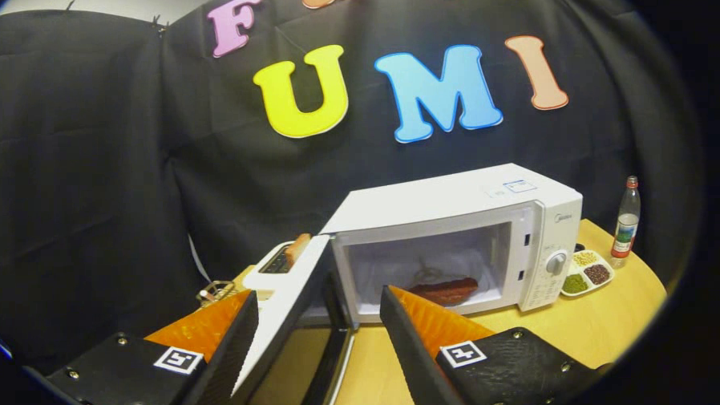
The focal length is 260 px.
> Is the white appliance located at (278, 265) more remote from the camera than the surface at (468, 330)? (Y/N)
Y
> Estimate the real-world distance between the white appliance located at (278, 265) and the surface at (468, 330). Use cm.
about 41 cm
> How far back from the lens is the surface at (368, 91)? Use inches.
about 28 in
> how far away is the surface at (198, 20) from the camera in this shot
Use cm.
about 67 cm
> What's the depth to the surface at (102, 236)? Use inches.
about 20 in
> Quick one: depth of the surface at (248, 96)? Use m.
about 0.75 m
